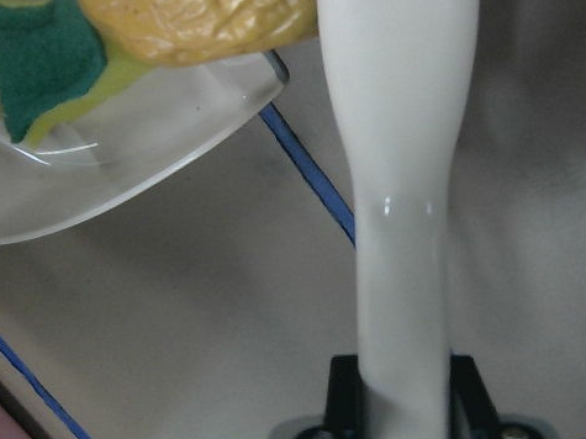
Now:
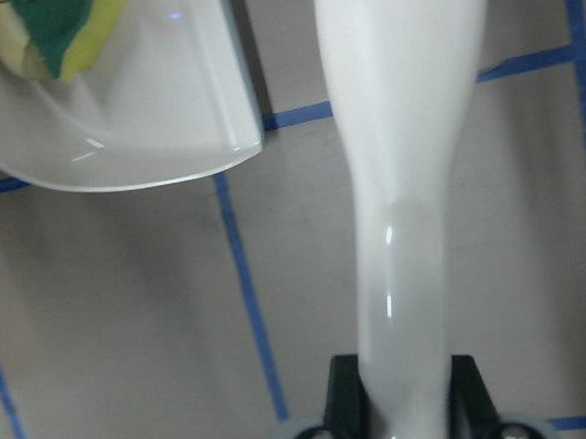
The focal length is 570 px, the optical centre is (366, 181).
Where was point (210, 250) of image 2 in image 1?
[283, 207]
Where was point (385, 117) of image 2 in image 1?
moved
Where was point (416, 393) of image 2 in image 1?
moved
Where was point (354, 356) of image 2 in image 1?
on the gripper
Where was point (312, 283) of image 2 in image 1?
[462, 200]
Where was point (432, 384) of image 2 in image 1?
moved
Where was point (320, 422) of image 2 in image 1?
on the gripper
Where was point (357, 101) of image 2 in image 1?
moved
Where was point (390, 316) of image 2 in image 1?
moved
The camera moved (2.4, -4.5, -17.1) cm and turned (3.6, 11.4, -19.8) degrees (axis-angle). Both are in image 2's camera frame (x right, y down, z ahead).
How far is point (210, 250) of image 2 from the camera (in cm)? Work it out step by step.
Match in image 1: (283, 207)
Lens distortion: small
Without the rotation = (283, 207) rotated by (-3.6, -11.4, 19.8) degrees = (153, 193)
Shift in x = 153 - 210 = -57 px
Pixels from centre = 153 - 366 = -213 px
Depth = (focal length * move right - pixels from centre * move ahead) / shift = (570 * 2.4 - (-213) * (-17.1)) / (-57) = (1368 - 3642.3) / (-57) = -2274.3 / (-57) = 39.9 cm
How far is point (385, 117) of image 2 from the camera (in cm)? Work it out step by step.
Match in image 1: it moved, so can't triangulate
Depth by eye ~ 13.9 cm
